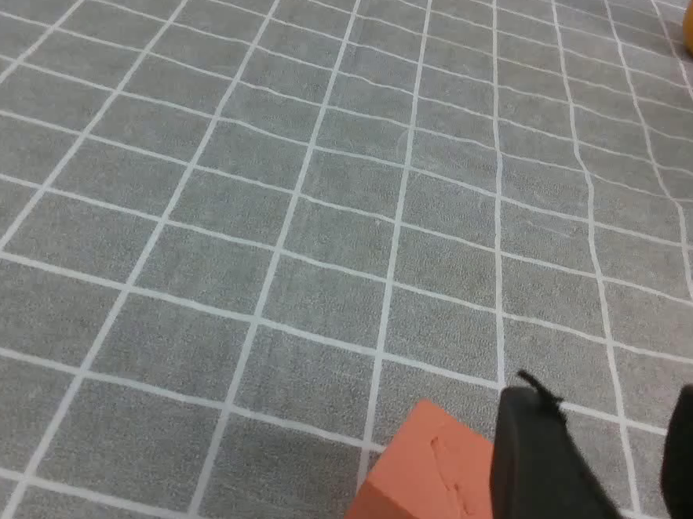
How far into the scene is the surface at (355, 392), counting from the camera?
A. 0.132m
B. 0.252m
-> B
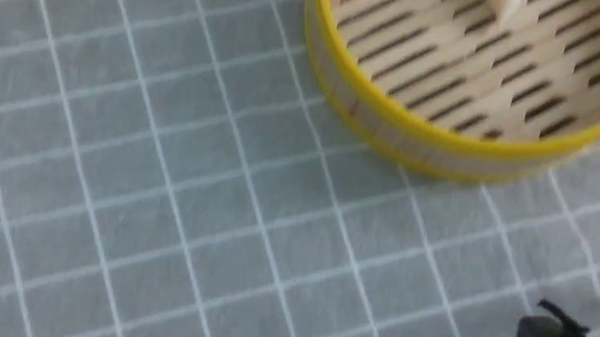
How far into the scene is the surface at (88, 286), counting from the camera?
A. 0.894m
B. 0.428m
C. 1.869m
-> B
